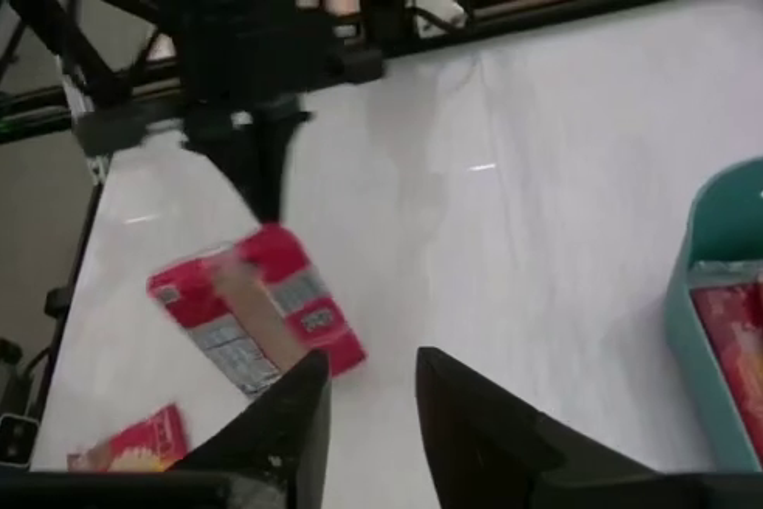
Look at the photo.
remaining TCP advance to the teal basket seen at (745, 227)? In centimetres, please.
22.2 cm
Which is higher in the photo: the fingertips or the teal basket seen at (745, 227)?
The teal basket seen at (745, 227)
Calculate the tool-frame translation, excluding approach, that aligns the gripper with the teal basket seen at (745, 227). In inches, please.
10.5 in to the right; 1.0 in down
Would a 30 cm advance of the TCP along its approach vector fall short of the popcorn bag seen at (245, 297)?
Nope
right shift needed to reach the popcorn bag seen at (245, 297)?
Nope
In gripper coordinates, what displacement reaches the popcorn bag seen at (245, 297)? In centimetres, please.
6.2 cm to the left; 7.2 cm down; 21.7 cm forward
